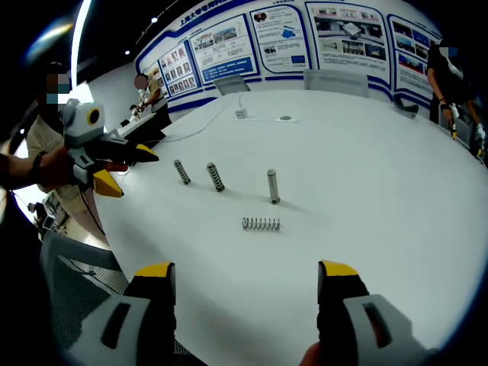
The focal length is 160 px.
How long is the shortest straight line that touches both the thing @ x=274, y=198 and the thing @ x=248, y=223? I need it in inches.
1.1
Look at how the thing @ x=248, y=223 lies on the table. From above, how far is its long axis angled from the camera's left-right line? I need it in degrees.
13
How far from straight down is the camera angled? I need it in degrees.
50
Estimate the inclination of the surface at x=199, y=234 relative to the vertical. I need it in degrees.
90
